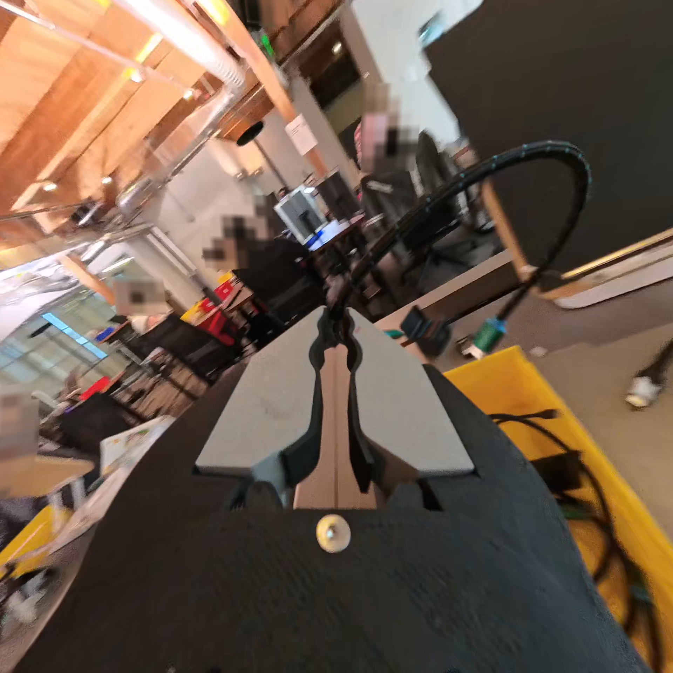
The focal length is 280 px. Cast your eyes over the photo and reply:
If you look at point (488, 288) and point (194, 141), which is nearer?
point (488, 288)

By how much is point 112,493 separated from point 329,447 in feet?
1.336

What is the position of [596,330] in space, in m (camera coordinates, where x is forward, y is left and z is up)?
(0.441, -0.406, 0.009)

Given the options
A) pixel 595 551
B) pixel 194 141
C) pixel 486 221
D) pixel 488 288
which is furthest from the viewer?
pixel 194 141

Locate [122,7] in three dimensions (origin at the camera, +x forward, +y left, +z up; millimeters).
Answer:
(1911, 1446, 2229)

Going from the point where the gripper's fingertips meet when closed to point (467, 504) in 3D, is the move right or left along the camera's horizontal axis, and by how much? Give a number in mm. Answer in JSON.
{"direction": "right", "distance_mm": 27}

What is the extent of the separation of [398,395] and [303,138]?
5.247 metres

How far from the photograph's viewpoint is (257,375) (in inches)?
3.56

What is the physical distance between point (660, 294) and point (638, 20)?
1.198 feet

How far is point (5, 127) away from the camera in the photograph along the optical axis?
3.132 metres

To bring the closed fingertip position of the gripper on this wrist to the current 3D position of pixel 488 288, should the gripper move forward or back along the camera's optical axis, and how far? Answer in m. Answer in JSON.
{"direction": "forward", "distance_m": 0.515}

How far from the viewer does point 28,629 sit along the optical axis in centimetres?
72.1

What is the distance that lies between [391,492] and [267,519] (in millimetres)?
33

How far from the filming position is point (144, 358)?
4.595m

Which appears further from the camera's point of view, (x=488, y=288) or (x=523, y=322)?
(x=488, y=288)

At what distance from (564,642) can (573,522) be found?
37.6 cm

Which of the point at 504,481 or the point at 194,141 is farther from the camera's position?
the point at 194,141

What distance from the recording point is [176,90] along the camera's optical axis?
4.068m

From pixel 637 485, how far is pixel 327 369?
62.0 cm

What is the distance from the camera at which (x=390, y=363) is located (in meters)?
0.095

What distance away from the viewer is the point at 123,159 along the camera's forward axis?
15.016 feet

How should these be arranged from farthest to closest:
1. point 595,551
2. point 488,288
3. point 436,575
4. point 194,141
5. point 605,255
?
point 194,141 → point 488,288 → point 605,255 → point 595,551 → point 436,575

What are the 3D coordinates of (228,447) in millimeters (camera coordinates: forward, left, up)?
(68, 26, -27)

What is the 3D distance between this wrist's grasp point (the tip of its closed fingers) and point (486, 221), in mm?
2837

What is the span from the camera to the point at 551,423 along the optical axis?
342 millimetres

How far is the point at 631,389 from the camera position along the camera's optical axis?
0.348m

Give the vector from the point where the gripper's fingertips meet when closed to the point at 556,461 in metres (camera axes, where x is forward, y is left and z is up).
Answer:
(0.130, -0.221, -0.139)
